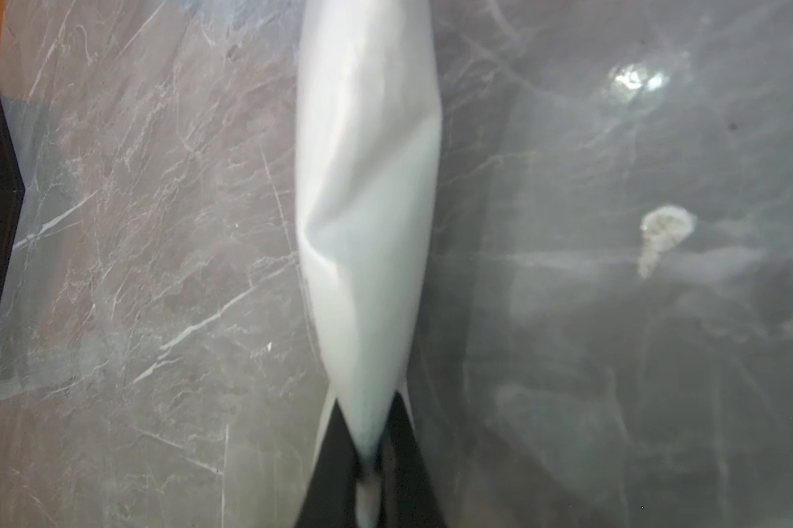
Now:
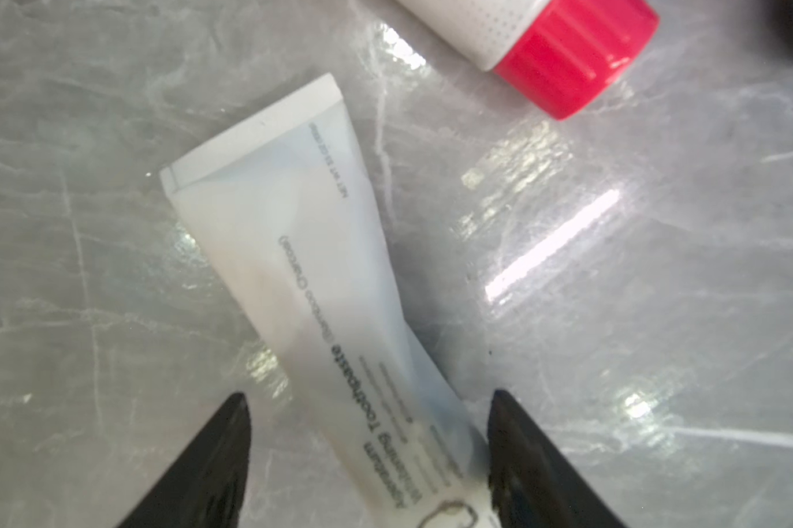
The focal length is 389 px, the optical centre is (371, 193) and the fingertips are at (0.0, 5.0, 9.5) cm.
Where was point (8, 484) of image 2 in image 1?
[269, 433]
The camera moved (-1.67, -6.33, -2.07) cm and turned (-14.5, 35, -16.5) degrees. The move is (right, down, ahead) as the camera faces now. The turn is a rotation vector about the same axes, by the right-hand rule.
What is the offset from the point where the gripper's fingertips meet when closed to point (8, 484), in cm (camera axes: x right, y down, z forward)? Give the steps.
Match in image 1: (269, 433)
Lens distortion: small
With the camera's turn undone = (269, 433) rotated by (14.5, -35, 16.5) degrees = (-131, 304)
Shift in y = 304 - 484 = -180 px
Pixels from centre = 304 - 193 = 111 px
Depth = (focal length * move down - pixels from centre * move ahead) / shift = (389 * (-6.33) - 111 * (-2.07)) / (-180) = (-2462.37 - (-229.77)) / (-180) = -2232.6 / (-180) = 12.4 cm
Right of the camera ≈ -11.6 cm
Down from the camera ≈ 8.8 cm
From the fingertips = (right, down, depth) - fingertips = (-11.6, 8.8, 12.4) - (0.0, 5.0, 9.5) = (-11.6, 3.8, 2.9) cm
Between the fingers? no
